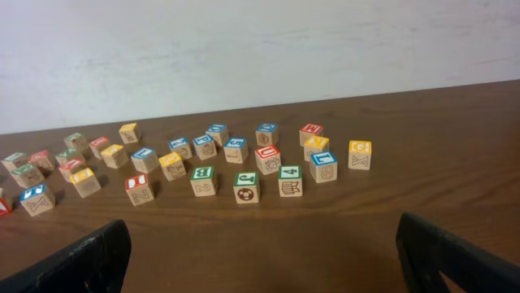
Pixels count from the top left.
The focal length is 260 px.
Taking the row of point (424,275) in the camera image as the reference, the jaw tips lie above it.
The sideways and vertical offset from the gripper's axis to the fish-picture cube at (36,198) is 13 inches to the left and 6 inches down.
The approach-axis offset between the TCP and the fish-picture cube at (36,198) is 9 inches.
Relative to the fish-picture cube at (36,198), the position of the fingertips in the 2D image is lower.
